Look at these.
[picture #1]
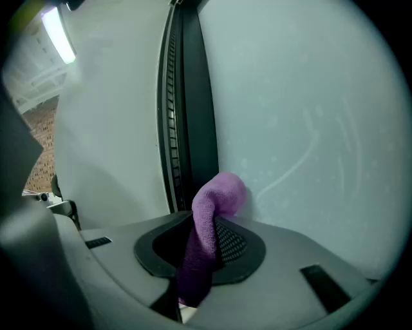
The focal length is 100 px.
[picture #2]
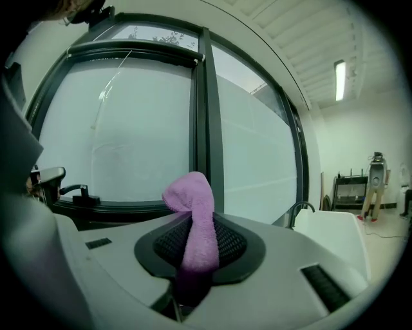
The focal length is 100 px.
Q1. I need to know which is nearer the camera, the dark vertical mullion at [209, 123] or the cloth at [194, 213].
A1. the cloth

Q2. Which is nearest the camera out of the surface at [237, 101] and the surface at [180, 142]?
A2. the surface at [180, 142]

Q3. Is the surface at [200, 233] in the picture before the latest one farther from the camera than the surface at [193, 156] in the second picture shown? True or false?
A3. false

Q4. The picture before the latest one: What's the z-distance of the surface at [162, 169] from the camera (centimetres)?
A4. 20.8 centimeters

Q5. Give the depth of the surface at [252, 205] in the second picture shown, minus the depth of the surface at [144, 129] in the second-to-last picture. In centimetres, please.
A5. 33.3 centimeters

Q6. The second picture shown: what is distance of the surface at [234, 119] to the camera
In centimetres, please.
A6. 50.3 centimeters

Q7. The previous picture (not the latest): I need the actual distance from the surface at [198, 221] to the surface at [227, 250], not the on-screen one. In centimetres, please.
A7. 4.1 centimeters

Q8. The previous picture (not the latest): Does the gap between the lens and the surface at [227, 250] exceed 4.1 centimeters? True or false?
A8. true

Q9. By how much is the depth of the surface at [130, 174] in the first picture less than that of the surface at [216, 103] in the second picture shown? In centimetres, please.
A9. 20.6 centimeters

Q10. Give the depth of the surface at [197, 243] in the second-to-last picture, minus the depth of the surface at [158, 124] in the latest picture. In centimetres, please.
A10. -27.4 centimeters

